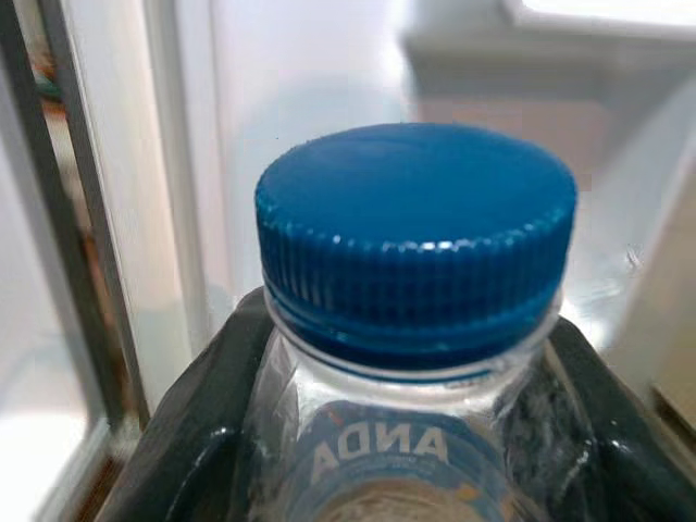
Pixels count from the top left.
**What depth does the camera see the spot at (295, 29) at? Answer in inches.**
9.1 in from the camera.

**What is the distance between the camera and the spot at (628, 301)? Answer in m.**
The spot at (628, 301) sits about 0.366 m away.

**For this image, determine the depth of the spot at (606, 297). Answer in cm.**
About 37.2 cm.

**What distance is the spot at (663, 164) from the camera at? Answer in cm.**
Somewhere near 32.3 cm.

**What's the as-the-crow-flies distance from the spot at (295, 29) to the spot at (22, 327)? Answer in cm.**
Close to 25.6 cm.

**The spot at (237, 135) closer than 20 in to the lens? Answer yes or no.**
yes

